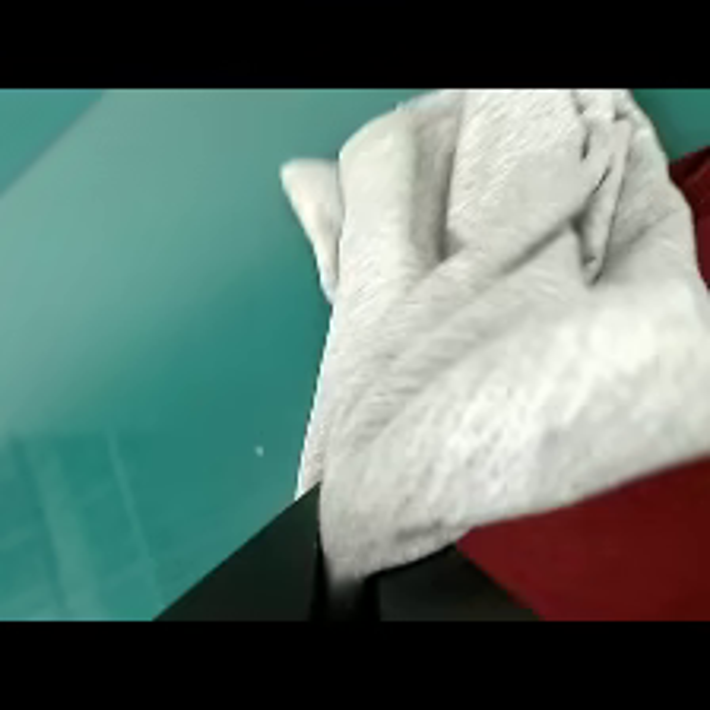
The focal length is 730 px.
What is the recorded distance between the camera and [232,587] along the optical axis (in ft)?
0.377

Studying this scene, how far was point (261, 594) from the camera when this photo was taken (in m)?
0.112

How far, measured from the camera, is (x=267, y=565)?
0.401ft

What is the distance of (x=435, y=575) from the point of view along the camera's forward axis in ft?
0.395

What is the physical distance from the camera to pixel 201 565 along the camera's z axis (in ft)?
1.382

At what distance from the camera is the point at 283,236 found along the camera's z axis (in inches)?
15.63

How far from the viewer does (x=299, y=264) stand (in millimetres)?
391
